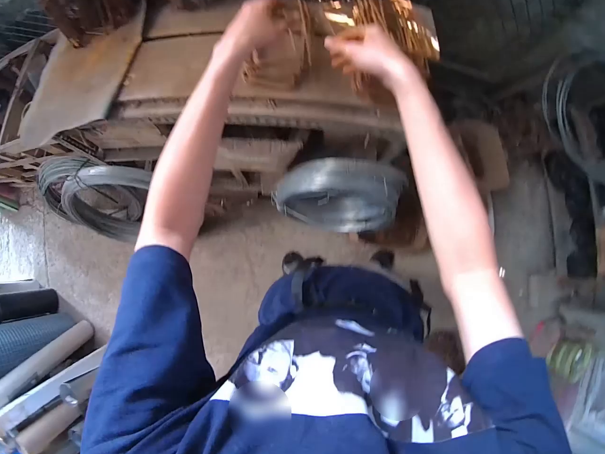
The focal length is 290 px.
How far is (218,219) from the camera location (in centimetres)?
149.3

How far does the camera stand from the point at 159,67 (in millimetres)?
483

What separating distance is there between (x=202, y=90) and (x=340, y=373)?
0.312m

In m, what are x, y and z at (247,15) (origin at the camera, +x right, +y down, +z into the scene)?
(-0.070, -0.268, 0.292)

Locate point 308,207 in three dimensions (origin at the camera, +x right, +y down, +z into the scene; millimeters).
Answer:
(21, -63, 952)

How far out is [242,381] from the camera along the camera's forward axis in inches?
7.97

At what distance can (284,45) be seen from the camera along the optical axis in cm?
45.6

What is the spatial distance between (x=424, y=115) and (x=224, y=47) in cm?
24.5

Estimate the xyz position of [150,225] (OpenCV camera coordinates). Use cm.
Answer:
(-15.5, -0.2, 26.8)

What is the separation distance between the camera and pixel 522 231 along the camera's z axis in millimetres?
1565

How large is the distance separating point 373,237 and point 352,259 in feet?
0.557

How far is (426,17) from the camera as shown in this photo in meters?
0.501

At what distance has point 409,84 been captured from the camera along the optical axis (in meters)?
0.280

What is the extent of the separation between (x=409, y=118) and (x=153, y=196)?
0.294m

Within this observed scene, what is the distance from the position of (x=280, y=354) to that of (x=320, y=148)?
650mm

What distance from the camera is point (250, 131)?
2.661 feet

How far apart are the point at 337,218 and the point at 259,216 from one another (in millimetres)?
621

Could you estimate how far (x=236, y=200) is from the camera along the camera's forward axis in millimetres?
1484
